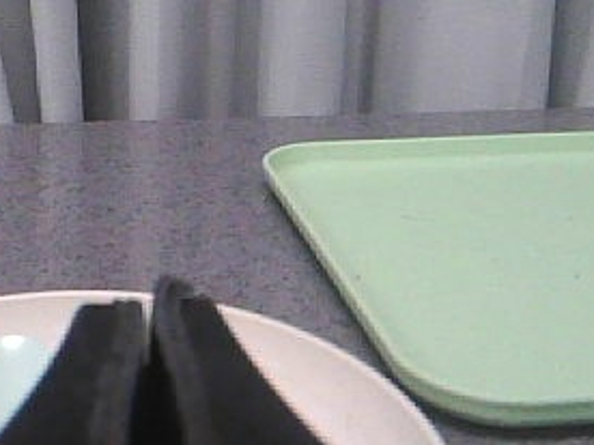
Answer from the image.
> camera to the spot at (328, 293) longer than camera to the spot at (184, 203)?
No
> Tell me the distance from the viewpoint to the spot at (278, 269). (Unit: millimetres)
456 mm
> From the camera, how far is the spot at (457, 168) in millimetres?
584 mm
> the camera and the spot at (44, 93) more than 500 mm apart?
Yes
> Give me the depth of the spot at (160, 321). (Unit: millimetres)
114 mm
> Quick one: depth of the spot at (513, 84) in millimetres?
714 mm
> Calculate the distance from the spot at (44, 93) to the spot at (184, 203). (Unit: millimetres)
162 mm
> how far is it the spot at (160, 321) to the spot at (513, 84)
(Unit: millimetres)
628 mm
